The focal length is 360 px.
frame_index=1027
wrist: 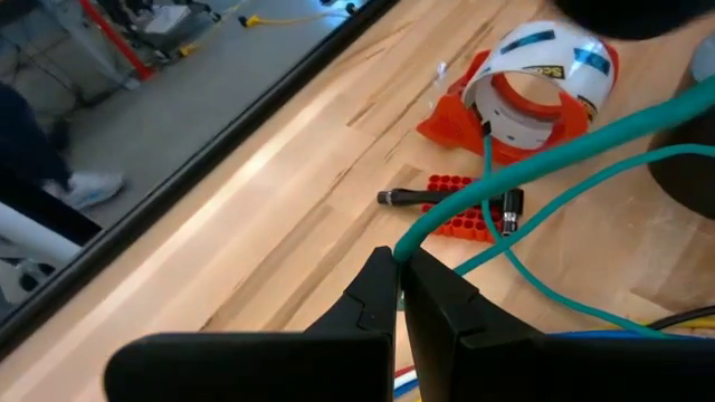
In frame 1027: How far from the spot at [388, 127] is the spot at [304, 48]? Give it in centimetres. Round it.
It comes to 208 centimetres.
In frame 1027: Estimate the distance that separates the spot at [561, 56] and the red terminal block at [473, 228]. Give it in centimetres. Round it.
Best guess: 12 centimetres.
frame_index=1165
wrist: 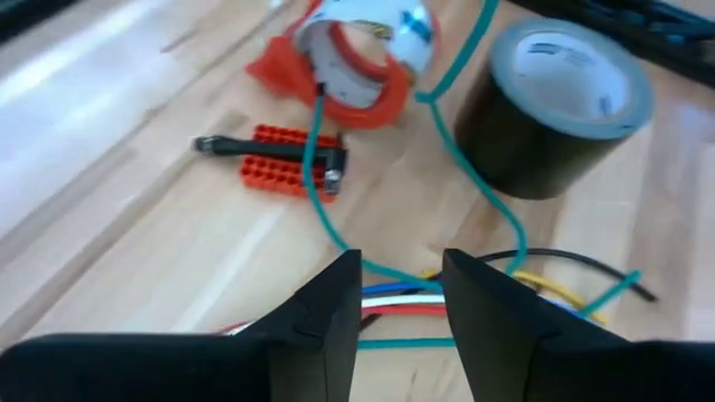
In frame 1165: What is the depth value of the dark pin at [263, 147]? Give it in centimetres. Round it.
Roughly 24 centimetres.
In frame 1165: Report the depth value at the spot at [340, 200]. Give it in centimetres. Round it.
Maybe 25 centimetres.
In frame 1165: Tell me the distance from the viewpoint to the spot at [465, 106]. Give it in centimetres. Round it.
About 27 centimetres.
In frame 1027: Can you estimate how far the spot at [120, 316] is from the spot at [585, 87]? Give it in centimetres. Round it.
Around 38 centimetres, point to point.
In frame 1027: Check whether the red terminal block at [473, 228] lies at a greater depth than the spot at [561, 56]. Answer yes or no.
yes
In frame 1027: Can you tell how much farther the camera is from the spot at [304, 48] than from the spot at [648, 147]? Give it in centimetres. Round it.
194 centimetres behind.
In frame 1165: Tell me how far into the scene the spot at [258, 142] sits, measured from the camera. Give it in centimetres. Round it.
24 centimetres, roughly.
